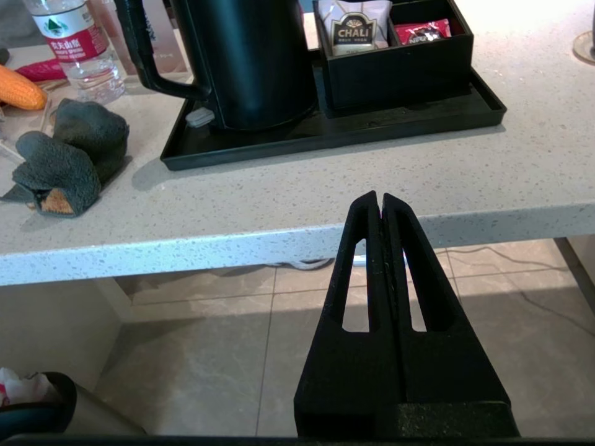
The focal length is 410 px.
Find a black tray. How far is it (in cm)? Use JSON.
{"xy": [199, 147], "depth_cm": 45.0}
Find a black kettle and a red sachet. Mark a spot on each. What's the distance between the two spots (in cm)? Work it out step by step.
Black kettle: pixel (243, 39), depth ≈ 40.3 cm
Red sachet: pixel (428, 28), depth ≈ 49.9 cm
Difference in the image plane ≈ 21.1 cm
Depth difference = 49.9 - 40.3 = 9.6 cm
Distance = √(difference in the image plane² + depth difference²) = √(21.1² + 9.6²) = 23.2 cm
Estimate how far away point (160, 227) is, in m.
0.367
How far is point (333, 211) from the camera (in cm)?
35.7
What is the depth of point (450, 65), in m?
0.468
